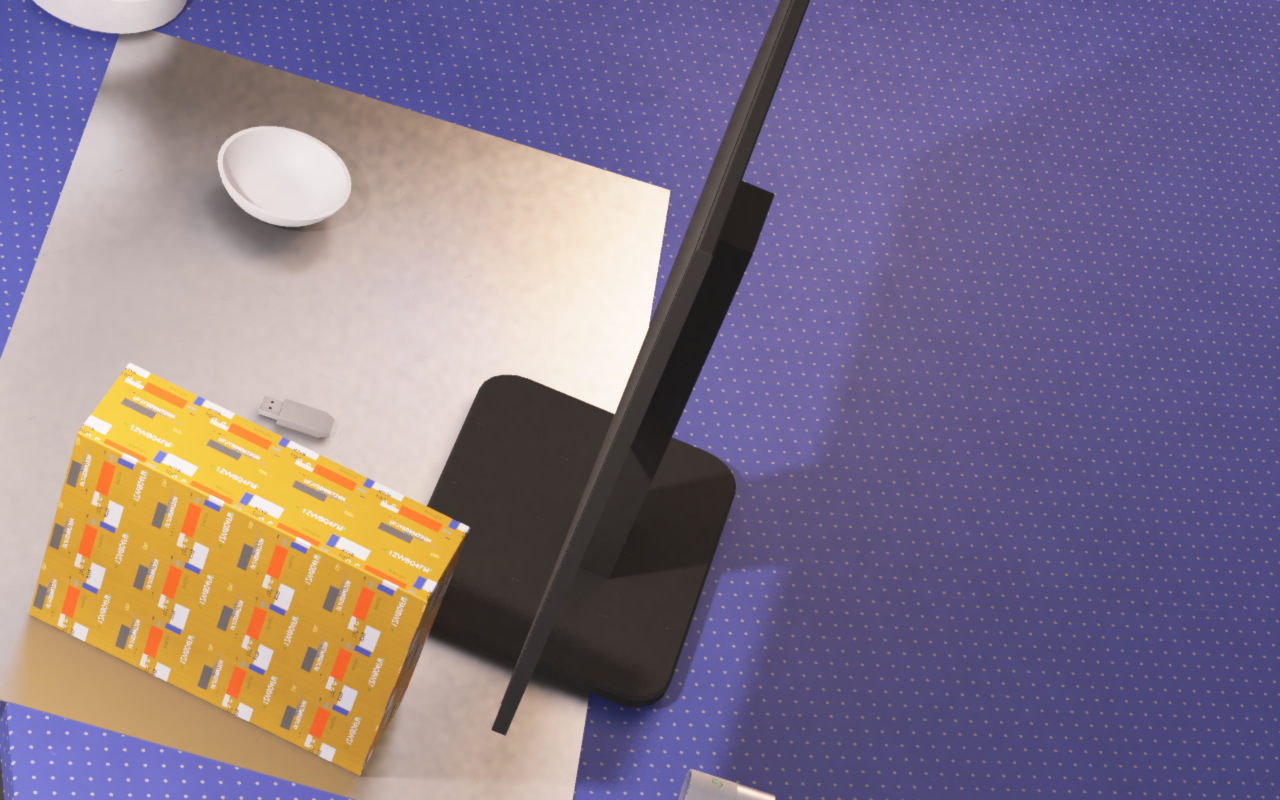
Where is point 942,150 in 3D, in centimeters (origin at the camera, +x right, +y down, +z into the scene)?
(21.4, -17.6, 241.7)

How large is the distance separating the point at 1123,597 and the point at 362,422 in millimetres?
493

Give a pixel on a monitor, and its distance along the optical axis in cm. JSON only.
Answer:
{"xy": [556, 445], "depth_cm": 207.7}

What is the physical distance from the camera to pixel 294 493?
70.54 inches

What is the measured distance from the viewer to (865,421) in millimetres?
2194

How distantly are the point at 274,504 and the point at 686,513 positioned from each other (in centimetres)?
36.2

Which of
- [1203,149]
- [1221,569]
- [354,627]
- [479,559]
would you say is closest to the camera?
[354,627]

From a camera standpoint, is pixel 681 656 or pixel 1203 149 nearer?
pixel 681 656

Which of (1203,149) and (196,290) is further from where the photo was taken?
(1203,149)

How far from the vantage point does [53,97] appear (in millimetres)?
2177

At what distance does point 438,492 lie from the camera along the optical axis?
202.0cm

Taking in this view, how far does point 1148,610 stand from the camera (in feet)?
7.052

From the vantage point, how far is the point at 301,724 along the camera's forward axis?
1856 mm

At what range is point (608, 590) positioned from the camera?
6.581ft

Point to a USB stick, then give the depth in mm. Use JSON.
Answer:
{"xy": [298, 416], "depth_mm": 2033}

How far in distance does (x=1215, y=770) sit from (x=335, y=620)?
58.6cm

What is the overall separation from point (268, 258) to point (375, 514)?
0.376m

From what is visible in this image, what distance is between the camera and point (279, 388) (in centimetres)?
205.5

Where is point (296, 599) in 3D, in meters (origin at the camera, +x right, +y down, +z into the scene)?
(-0.181, 0.105, 1.798)
